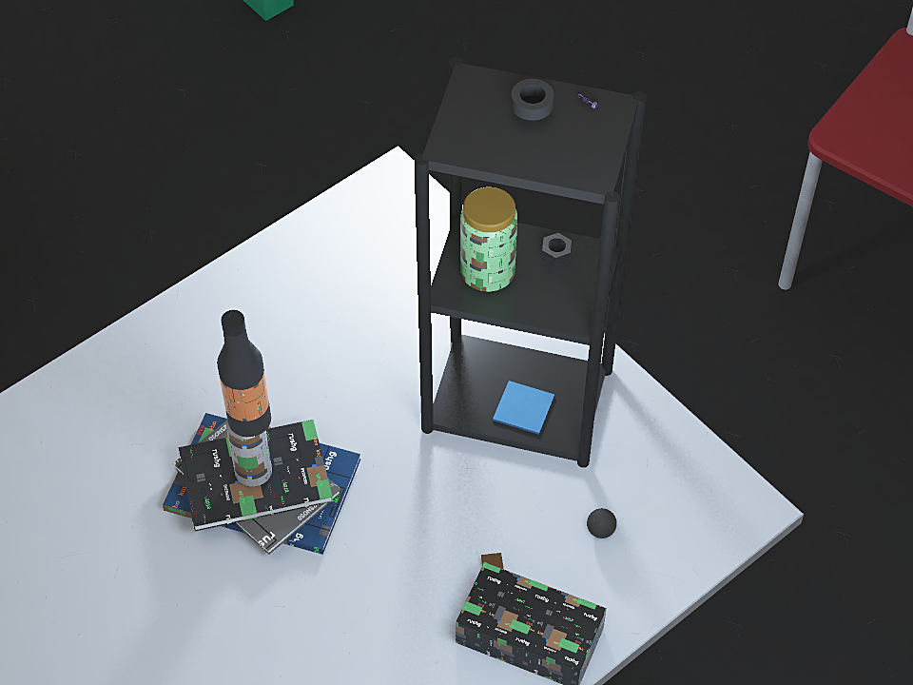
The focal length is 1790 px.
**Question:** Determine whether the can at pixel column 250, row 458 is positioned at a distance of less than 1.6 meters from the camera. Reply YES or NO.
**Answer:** NO

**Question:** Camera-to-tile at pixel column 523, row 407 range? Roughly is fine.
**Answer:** 2.7 meters

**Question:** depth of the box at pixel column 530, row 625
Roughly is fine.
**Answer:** 2.4 meters

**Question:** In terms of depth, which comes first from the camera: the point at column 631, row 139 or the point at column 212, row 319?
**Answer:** the point at column 631, row 139

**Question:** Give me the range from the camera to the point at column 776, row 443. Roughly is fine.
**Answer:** 3.6 meters

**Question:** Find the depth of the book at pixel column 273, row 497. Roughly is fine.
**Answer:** 2.5 meters

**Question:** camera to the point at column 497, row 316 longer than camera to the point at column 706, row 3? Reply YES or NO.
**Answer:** NO

